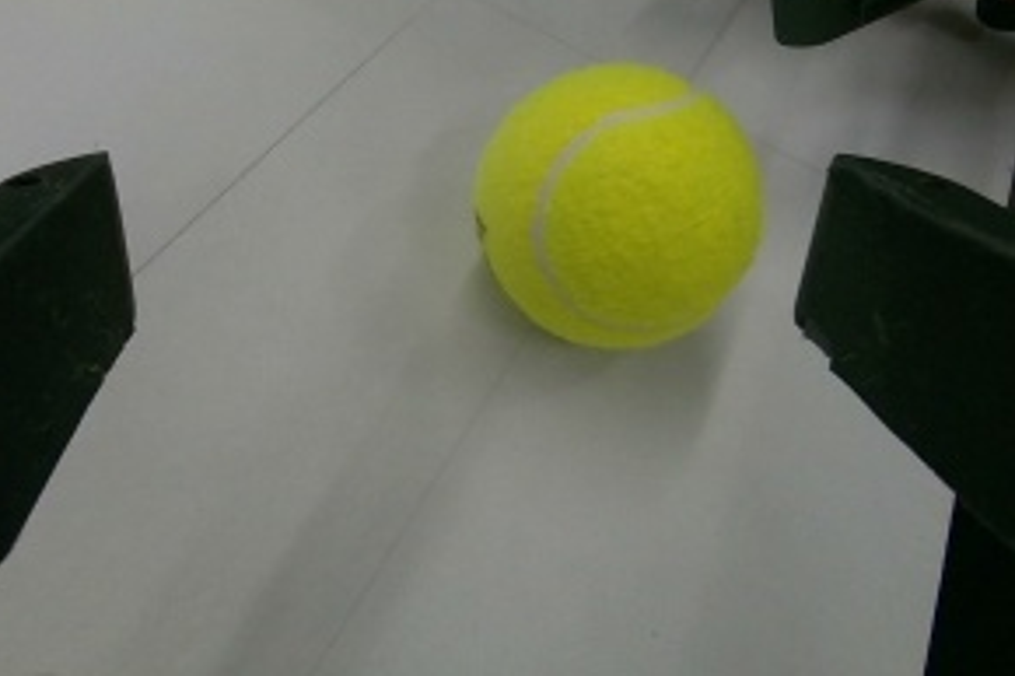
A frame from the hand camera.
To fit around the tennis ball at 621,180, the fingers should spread 6.2 cm.
